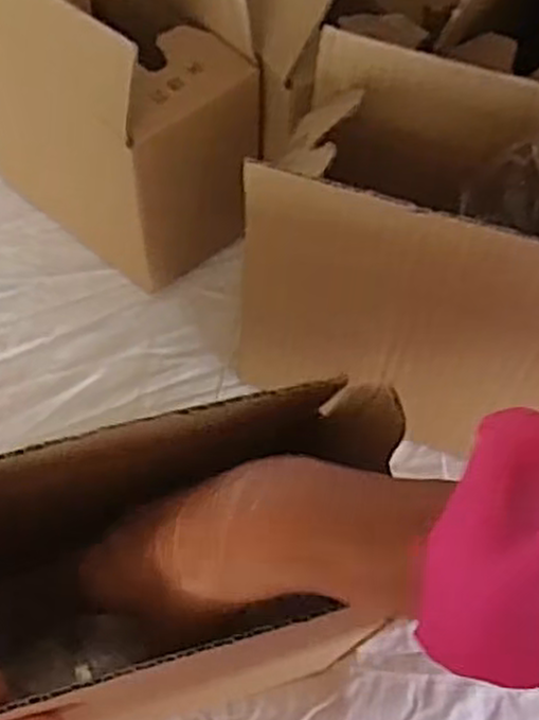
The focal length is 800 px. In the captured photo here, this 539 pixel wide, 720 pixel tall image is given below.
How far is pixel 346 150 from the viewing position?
0.452m

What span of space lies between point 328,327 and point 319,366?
0.027 metres

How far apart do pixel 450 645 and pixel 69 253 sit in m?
0.420

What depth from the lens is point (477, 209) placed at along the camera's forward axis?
17.33 inches

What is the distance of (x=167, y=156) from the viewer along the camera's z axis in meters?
0.476

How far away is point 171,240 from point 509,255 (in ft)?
0.781

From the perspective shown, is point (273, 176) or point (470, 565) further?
point (273, 176)

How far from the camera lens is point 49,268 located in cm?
55.8

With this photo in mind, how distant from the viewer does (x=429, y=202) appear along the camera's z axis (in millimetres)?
451

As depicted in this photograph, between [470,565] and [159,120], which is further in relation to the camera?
[159,120]

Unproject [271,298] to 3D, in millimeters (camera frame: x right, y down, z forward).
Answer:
(0, -30, 431)

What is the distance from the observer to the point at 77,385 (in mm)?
493

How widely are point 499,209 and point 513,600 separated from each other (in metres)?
0.263

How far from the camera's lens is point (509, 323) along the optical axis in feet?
1.262

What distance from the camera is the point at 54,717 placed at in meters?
0.233

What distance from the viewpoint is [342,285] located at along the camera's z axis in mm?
404

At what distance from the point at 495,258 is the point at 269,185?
0.328 ft

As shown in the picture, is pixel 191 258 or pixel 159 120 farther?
pixel 191 258

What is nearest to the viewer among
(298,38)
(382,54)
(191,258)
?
(382,54)

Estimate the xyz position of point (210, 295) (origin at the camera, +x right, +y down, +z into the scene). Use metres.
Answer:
(-0.040, -0.040, 0.540)

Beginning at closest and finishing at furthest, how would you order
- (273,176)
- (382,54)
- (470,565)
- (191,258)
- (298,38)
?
1. (470,565)
2. (273,176)
3. (382,54)
4. (298,38)
5. (191,258)

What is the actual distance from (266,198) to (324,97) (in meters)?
0.100

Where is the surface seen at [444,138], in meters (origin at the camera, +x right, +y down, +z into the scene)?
(0.085, -0.106, 0.436)
